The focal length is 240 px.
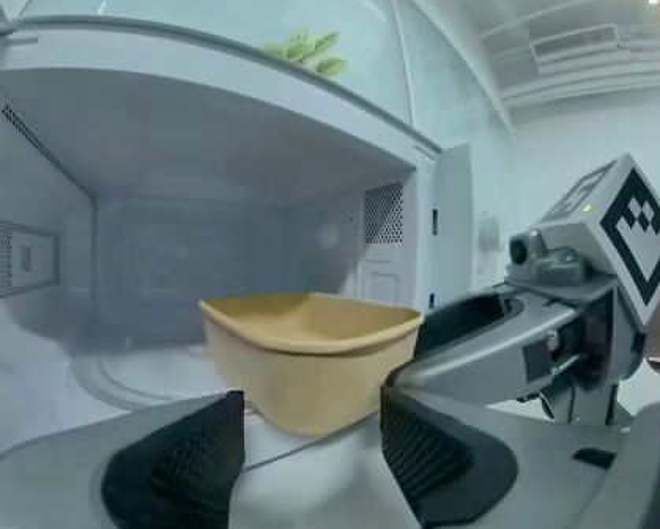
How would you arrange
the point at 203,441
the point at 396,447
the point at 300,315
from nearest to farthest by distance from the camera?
1. the point at 203,441
2. the point at 396,447
3. the point at 300,315

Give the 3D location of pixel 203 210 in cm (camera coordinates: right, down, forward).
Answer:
(-18.3, -8.2, 31.7)

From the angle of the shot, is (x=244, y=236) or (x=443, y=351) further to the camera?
(x=244, y=236)

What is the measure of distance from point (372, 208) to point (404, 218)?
0.127ft

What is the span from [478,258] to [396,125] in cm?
13.7

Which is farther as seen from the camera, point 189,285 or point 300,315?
point 189,285

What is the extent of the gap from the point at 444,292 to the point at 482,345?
12.1cm

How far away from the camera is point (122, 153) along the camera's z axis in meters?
0.137

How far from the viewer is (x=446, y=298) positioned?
21.1 centimetres

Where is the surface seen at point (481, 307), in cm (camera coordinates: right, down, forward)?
(11.4, 3.2, 16.4)

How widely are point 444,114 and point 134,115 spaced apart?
4.050ft

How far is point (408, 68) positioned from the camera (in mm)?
768

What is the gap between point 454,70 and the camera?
1.125m

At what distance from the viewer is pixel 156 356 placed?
0.180 metres

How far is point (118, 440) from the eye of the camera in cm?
3.8

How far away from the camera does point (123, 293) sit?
250 mm

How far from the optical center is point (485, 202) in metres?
0.215

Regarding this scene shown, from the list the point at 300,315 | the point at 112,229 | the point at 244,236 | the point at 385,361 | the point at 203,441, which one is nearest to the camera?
the point at 203,441

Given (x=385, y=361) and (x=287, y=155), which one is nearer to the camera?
(x=385, y=361)

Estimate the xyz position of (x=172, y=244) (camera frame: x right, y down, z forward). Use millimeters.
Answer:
(-220, -29, 293)

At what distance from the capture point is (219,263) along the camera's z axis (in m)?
0.337

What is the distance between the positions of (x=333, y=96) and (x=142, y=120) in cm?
11.7

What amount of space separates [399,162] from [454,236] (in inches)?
3.31
